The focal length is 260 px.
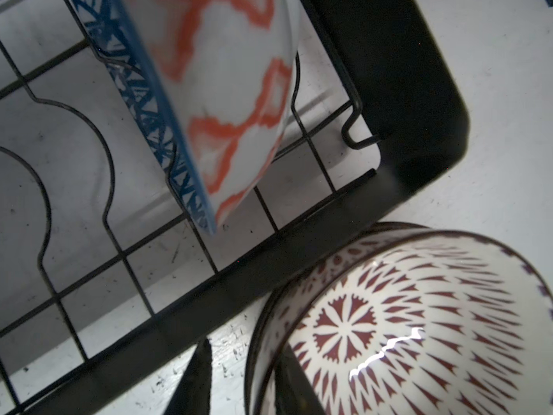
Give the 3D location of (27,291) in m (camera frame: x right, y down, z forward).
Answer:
(-0.133, 0.042, 0.125)

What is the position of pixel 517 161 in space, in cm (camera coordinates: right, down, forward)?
(15.3, -2.8, 19.3)

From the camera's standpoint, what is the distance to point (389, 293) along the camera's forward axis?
0.493 ft

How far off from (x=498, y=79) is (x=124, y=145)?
235mm

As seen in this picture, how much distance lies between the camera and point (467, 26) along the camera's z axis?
0.601ft

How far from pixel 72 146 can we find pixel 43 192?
1.06 inches

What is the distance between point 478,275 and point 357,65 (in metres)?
0.101

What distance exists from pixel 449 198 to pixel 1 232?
26.1 centimetres

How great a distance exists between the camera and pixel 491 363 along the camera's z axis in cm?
13.4

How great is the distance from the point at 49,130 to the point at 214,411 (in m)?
0.175

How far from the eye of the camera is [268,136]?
0.066 m

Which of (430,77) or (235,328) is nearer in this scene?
(430,77)

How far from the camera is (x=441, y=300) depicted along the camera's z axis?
5.60 inches

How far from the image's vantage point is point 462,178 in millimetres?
185

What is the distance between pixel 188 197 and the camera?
114 mm

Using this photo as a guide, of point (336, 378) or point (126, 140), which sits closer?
point (126, 140)

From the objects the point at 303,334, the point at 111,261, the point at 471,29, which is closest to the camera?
the point at 111,261

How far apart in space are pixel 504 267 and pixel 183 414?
121mm

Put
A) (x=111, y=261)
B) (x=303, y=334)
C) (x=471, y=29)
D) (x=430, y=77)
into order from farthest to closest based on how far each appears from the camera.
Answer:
(x=471, y=29) → (x=303, y=334) → (x=111, y=261) → (x=430, y=77)

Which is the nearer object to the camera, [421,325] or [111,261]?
[111,261]

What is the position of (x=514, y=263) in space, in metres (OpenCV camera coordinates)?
(0.084, 0.019, 0.109)

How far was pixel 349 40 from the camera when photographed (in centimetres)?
12.6

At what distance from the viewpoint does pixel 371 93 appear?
5.20 inches
